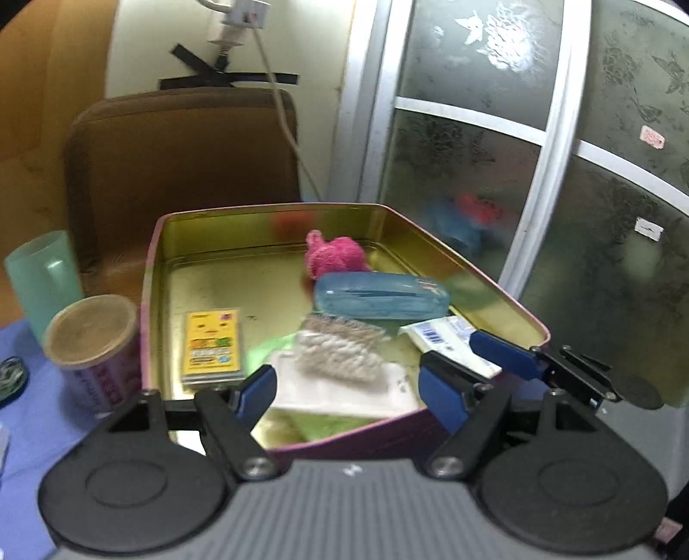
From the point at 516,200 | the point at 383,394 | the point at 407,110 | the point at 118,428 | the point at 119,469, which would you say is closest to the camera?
the point at 119,469

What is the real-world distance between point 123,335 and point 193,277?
16.1 cm

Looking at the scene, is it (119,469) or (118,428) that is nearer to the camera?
(119,469)

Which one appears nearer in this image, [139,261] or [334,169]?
[139,261]

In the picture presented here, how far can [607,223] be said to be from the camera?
30.7 cm

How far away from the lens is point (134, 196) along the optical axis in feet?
1.063

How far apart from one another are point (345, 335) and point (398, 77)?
1.629 feet

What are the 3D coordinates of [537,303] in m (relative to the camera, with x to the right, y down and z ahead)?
(0.270, 0.010, 0.413)

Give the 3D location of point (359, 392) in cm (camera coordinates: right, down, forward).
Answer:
(0.5, 6.6, 21.4)

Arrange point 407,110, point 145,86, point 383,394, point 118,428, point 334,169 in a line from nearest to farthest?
point 118,428 < point 383,394 < point 145,86 < point 407,110 < point 334,169

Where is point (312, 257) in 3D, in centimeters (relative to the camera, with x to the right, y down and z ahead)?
(-4.4, -4.3, 35.2)

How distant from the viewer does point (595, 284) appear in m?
0.343

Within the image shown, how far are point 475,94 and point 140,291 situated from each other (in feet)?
1.798

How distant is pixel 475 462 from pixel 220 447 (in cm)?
5.9

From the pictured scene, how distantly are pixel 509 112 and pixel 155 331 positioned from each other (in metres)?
0.513

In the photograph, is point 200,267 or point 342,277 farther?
point 200,267

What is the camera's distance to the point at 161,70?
11.29 inches

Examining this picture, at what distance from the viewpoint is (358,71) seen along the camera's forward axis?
479 mm

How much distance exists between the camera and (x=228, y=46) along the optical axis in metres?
0.320

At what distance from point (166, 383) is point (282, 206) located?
26.0 cm

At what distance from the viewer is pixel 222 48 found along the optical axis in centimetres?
32.0

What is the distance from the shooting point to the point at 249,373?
23.3 centimetres

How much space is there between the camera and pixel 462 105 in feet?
1.402
